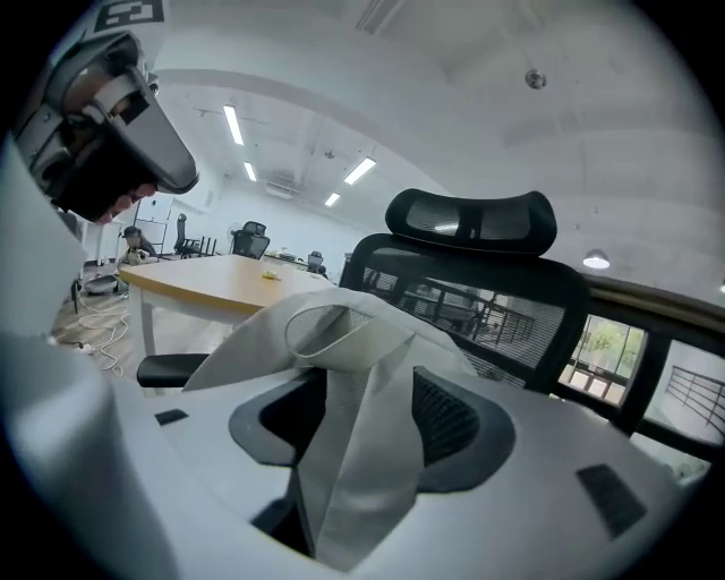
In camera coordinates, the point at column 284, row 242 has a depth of 5.466 m.
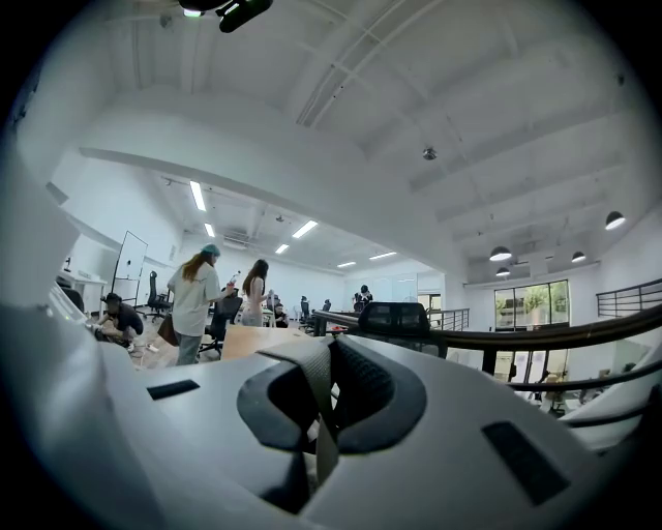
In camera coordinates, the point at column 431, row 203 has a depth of 3.506 m.
